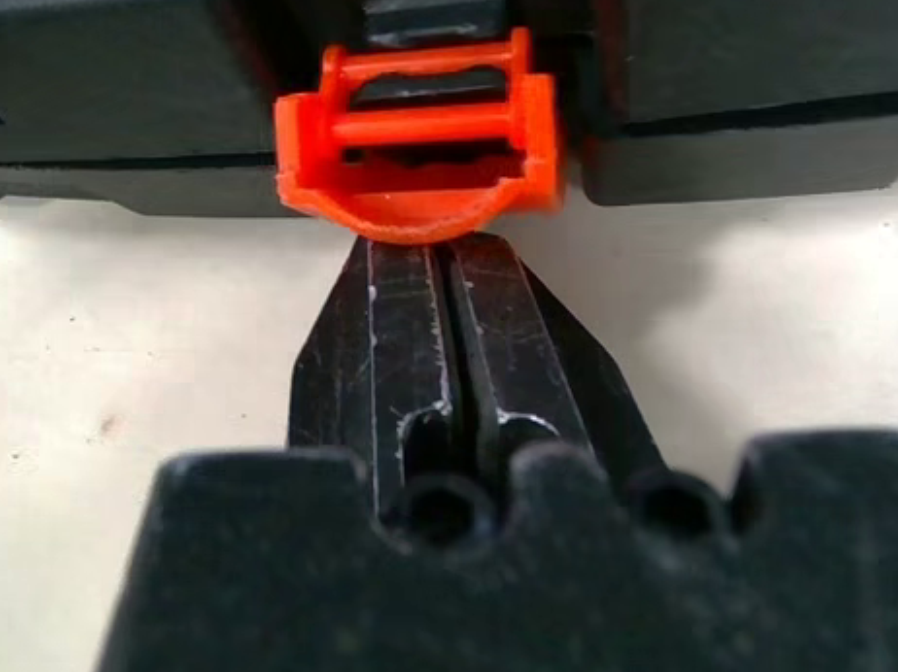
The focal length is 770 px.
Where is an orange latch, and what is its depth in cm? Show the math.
Pixel: (416, 144)
Edges: (279, 154), (557, 128)
Size in the image = √((557 - 279)² + (154 - 128)²) = 279 px
Actual size ≈ 2.8 cm
Distance = focal length · actual size / size in the image = 770 · 2.8 / 279 = 7.7 cm
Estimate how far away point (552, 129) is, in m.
0.077
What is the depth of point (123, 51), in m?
0.076
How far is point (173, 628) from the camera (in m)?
0.046
